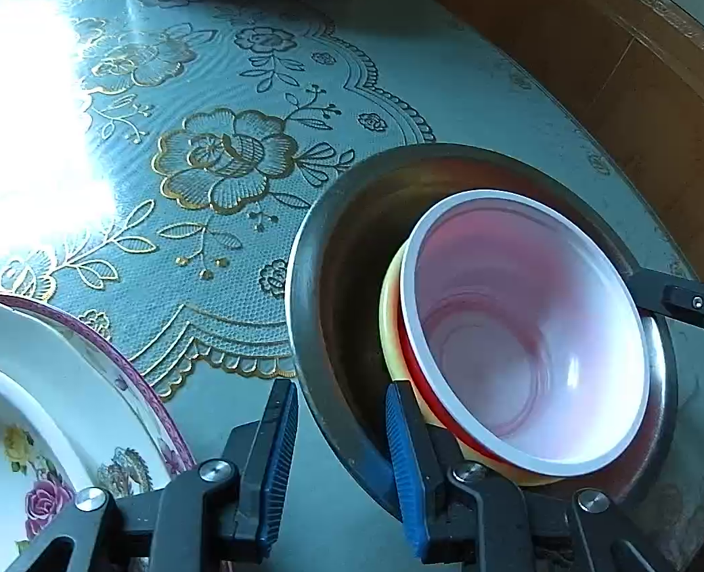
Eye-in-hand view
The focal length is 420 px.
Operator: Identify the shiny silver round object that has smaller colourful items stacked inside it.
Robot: It is a metal bowl or basin.
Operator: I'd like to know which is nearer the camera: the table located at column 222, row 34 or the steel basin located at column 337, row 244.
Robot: steel basin
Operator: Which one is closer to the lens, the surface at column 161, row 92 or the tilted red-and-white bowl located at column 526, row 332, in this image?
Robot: tilted red-and-white bowl located at column 526, row 332
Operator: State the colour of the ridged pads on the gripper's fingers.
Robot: Blue
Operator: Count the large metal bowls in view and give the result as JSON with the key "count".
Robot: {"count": 1}
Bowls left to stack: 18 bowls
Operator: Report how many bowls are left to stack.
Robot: 18 bowls
